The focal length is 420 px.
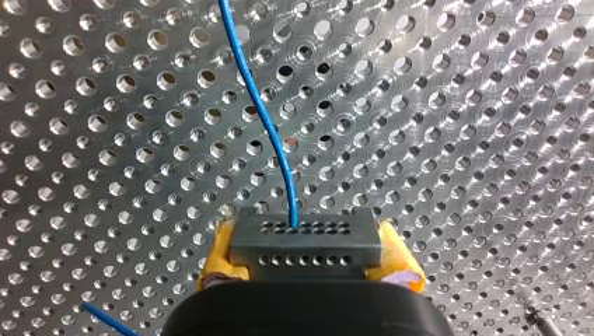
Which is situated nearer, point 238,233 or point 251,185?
point 238,233

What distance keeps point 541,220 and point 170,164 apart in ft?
0.77

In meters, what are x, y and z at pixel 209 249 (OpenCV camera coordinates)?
(-0.057, 0.045, 0.269)

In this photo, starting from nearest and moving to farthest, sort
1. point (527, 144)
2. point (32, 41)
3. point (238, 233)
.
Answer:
point (238, 233)
point (32, 41)
point (527, 144)

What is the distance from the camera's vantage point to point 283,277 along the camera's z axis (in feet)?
0.39

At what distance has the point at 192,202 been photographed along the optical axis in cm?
25.1

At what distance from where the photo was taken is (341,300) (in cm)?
8.1

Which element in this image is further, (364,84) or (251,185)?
(251,185)

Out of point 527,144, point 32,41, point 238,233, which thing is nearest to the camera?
point 238,233

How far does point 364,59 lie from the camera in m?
0.21

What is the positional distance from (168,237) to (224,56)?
4.73 inches

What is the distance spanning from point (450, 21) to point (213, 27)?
0.380 feet

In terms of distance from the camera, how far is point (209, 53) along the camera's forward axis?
8.23 inches

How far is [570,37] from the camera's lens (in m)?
0.22

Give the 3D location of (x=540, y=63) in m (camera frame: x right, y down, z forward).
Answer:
(0.127, -0.061, 0.222)

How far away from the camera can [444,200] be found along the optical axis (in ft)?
0.86

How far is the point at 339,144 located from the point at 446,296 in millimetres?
147

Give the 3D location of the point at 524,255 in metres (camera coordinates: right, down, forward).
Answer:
(0.153, 0.051, 0.288)

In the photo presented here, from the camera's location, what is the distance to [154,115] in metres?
0.22

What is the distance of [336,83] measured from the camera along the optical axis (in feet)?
0.72

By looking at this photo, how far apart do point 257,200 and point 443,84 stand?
123mm

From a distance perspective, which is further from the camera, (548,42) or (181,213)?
(181,213)

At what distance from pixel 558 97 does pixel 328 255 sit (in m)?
0.19
